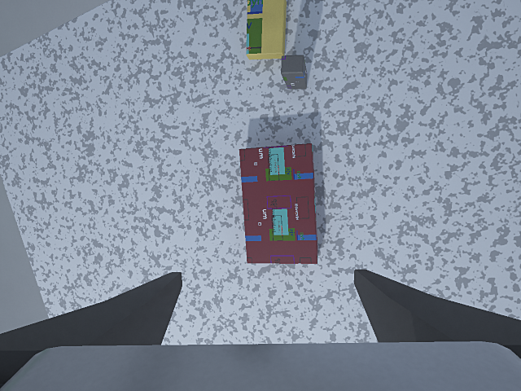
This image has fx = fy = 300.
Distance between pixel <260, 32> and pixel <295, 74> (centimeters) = 7
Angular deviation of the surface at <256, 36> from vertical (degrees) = 90
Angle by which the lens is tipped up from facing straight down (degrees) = 13
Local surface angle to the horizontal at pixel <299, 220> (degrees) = 0
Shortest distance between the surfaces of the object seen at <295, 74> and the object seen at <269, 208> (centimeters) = 5
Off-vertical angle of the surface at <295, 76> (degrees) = 2
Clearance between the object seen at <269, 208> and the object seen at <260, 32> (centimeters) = 8
